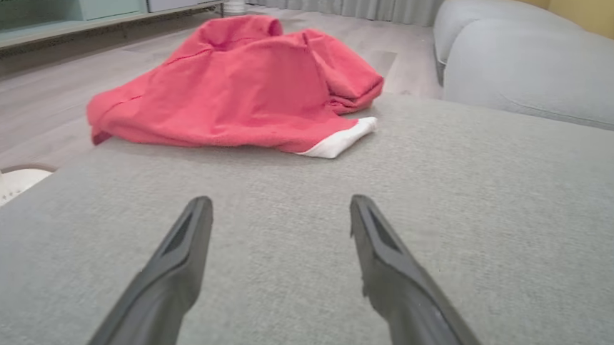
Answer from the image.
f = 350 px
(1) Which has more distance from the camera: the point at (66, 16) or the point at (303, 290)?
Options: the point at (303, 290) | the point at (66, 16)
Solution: the point at (66, 16)
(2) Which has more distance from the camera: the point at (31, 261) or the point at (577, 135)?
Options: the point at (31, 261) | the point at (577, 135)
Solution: the point at (577, 135)
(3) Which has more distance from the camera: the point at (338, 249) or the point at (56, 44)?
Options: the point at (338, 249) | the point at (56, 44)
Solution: the point at (56, 44)
